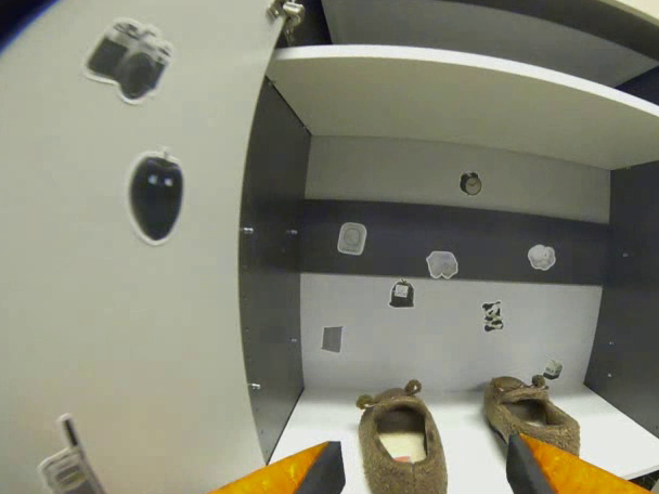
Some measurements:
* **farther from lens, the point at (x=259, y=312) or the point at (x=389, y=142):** the point at (x=389, y=142)
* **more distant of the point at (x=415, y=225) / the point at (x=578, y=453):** the point at (x=415, y=225)
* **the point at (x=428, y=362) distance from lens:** 20.4 in
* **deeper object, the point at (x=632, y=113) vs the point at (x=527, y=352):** the point at (x=527, y=352)
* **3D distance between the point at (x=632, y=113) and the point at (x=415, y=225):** 14.3 in
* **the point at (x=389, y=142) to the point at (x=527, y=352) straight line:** 18.4 in
